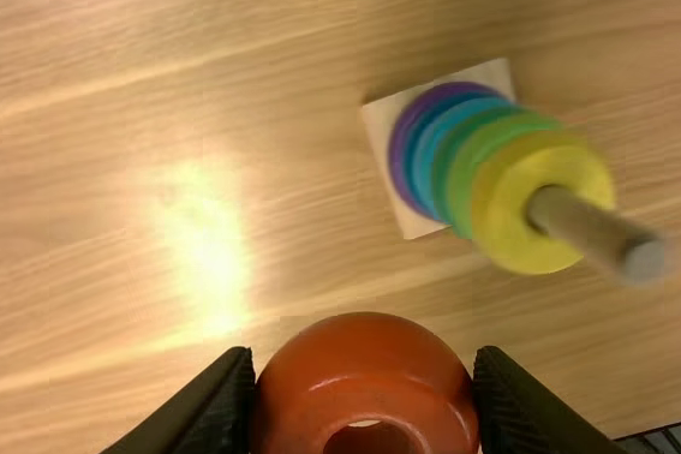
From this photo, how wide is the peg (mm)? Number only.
14
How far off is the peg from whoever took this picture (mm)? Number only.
124
